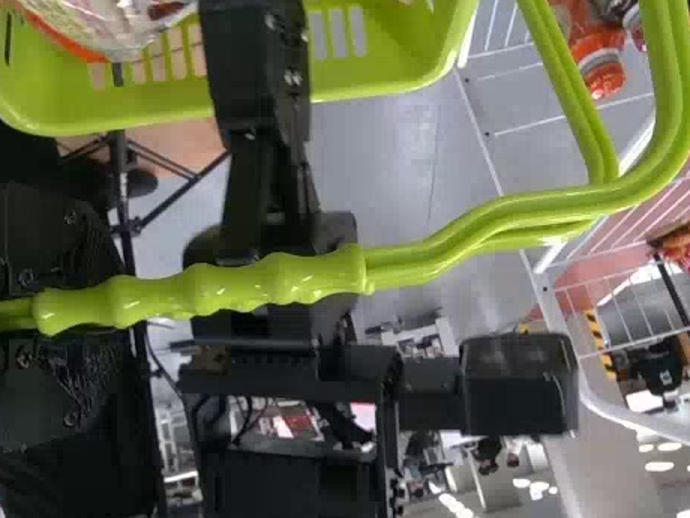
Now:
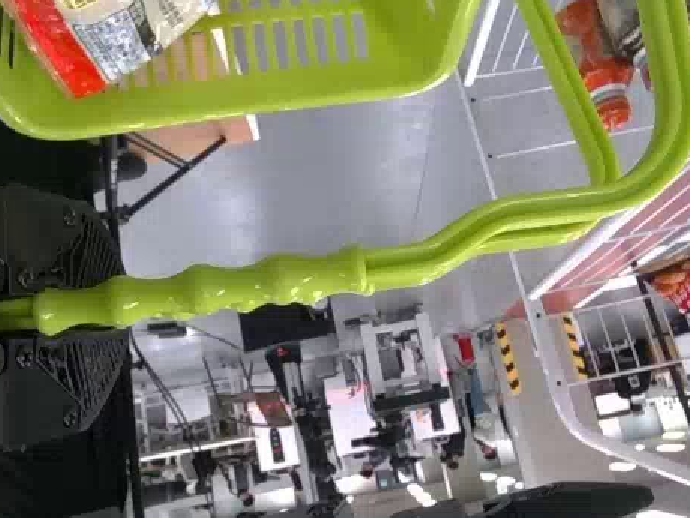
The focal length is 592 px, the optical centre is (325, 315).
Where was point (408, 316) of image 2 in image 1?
[429, 321]
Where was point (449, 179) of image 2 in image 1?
[460, 179]
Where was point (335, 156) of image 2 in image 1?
[344, 162]
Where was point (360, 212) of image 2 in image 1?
[373, 217]
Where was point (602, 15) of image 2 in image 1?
out of view
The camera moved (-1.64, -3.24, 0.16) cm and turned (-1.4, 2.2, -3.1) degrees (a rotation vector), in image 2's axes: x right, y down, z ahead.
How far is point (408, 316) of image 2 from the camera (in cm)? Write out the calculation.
Same point in image 1: (429, 321)
Lens distortion: small
Without the rotation = (429, 321) rotated by (1.4, -2.2, 3.1) degrees = (406, 312)
Parallax in y = 312 - 316 = -4 px, too small to triangulate
Estimated depth ≈ 461.8 cm
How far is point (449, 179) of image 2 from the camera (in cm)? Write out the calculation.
Same point in image 1: (460, 179)
Lens distortion: small
Without the rotation = (460, 179) rotated by (1.4, -2.2, 3.1) degrees = (444, 172)
Parallax in y = 172 - 179 = -7 px, too small to triangulate
Estimated depth ≈ 248.8 cm
